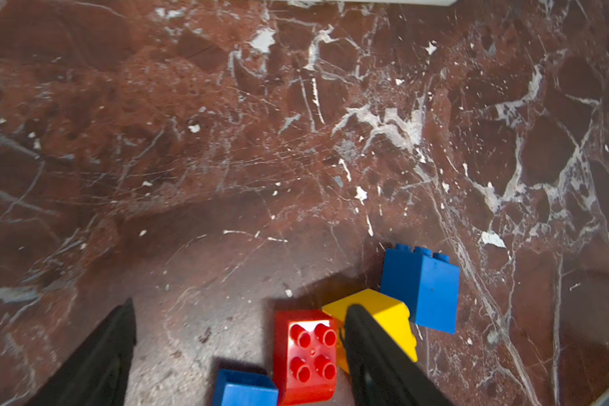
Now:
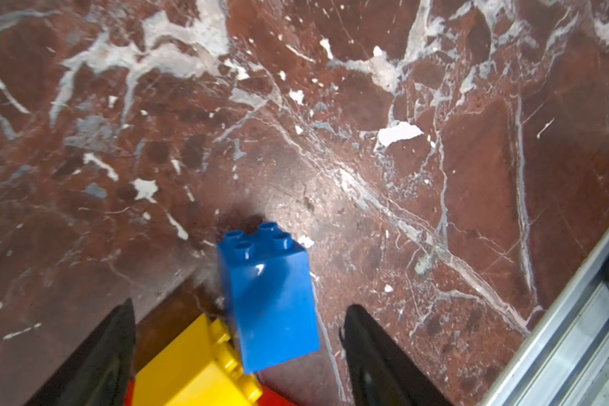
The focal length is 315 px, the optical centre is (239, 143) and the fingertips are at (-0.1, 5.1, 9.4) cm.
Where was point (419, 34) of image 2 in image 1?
[512, 187]
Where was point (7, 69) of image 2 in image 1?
[323, 98]
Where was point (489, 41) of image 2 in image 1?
[548, 212]
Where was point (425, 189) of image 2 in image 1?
[501, 284]
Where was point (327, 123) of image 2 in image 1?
[457, 211]
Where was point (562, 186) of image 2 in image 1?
[583, 334]
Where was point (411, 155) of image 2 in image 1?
[497, 257]
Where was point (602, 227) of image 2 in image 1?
[605, 383]
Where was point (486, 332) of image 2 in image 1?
out of view
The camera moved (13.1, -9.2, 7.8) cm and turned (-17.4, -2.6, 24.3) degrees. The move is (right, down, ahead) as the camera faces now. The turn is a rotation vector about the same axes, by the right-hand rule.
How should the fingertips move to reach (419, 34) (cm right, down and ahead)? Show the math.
Same point in image 1: (512, 187)
Lens distortion: small
With the camera's turn undone = (512, 187) rotated by (17.4, 2.6, -24.3) degrees = (528, -40)
Shift in x = 528 - 419 = 109 px
Pixels from centre = 528 - 239 = 289 px
Depth = (focal length * move right - pixels from centre * move ahead) / shift = (315 * 13.1 - 289 * 7.8) / 109 = (4126.5 - 2254.2) / 109 = 1872.3 / 109 = 17.2 cm
Right of the camera ≈ 9.9 cm
Down from the camera ≈ -5.6 cm
Offset = (right, down, depth) - fingertips = (9.9, -5.6, 17.2) - (-0.1, 5.1, 9.4) = (10.0, -10.7, 7.8) cm
Between the fingers? no
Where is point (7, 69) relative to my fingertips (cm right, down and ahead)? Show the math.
Same point in image 1: (323, 98)
Lens distortion: small
With the camera's turn undone = (323, 98) rotated by (17.4, 2.6, -24.3) degrees = (298, -45)
Shift in x = 298 - 7 = 291 px
Pixels from centre = 298 - 239 = 59 px
Depth = (focal length * move right - pixels from centre * move ahead) / shift = (315 * 13.1 - 59 * 7.8) / 291 = (4126.5 - 460.2) / 291 = 3666.3 / 291 = 12.6 cm
Right of the camera ≈ -9.3 cm
Down from the camera ≈ -2.8 cm
Offset = (right, down, depth) - fingertips = (-9.3, -2.8, 12.6) - (-0.1, 5.1, 9.4) = (-9.2, -7.9, 3.2) cm
Between the fingers? no
